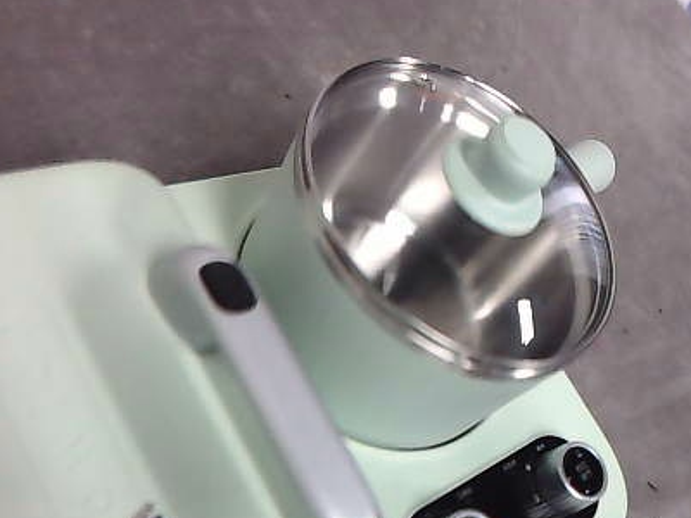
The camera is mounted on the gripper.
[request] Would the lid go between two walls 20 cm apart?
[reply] yes
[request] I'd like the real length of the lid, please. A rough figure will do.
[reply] about 15 cm
